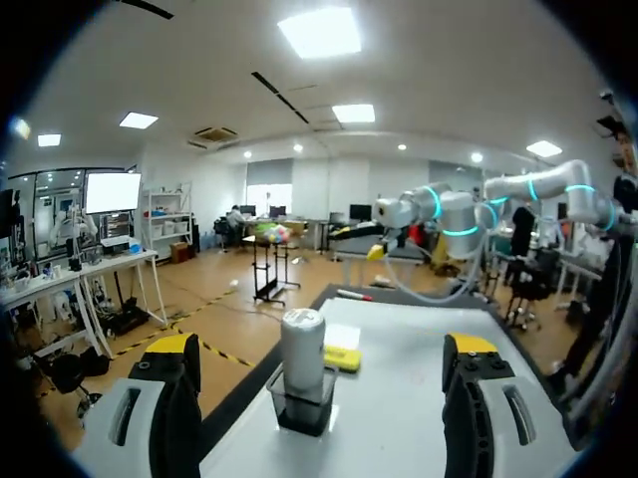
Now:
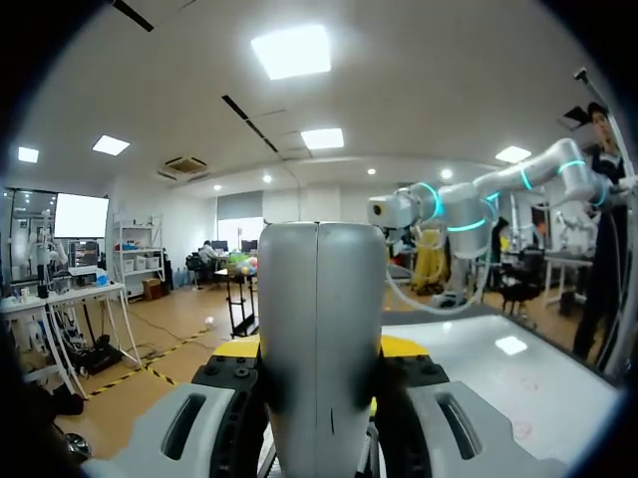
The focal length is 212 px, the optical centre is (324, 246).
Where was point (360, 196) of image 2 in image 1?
[389, 170]
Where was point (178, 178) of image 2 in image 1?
[208, 146]
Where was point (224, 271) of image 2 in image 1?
[251, 238]
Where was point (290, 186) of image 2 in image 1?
[321, 156]
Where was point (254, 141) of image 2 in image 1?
[285, 113]
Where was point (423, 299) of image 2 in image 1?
[436, 280]
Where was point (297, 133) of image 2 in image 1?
[328, 107]
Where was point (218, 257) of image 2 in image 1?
[246, 221]
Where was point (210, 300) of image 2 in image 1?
[236, 263]
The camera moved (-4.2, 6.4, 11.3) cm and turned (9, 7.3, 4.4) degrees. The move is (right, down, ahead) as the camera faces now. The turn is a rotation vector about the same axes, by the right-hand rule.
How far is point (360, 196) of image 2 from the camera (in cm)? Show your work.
Same point in image 1: (389, 170)
Lens distortion: too large to triangulate
Estimated depth: about 485.9 cm
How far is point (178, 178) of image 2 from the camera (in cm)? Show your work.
Same point in image 1: (208, 146)
Lens distortion: too large to triangulate
Estimated depth: about 378.0 cm
